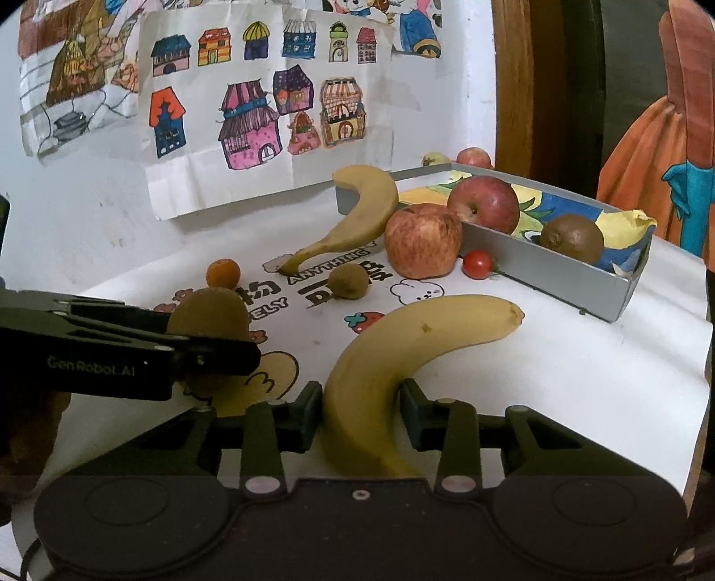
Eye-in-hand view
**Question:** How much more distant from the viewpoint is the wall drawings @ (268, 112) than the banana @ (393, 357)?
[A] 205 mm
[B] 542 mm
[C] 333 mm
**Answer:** [A] 205 mm

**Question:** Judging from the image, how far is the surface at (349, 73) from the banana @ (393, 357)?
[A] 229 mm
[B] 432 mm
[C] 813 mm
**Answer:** [B] 432 mm

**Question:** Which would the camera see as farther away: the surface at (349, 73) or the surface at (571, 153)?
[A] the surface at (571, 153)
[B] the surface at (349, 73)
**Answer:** [A] the surface at (571, 153)

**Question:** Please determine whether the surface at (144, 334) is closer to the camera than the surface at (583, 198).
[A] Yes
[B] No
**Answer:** [A] Yes

